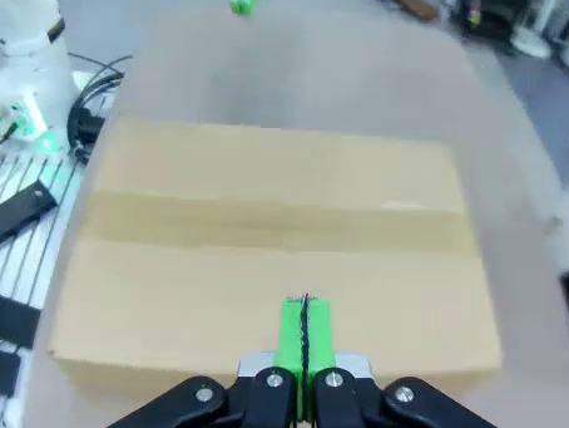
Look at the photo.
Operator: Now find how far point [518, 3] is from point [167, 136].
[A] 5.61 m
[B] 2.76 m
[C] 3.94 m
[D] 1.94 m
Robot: B
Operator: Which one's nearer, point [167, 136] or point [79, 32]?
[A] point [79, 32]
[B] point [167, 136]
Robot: B
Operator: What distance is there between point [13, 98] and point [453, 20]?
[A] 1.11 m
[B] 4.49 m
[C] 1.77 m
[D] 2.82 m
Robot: D
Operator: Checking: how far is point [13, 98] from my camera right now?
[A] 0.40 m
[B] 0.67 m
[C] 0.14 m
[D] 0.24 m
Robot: B
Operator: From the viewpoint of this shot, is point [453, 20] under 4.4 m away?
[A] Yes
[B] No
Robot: A
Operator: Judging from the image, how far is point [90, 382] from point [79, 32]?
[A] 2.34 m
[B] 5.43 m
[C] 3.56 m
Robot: A
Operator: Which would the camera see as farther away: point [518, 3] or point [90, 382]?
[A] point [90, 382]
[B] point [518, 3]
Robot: B
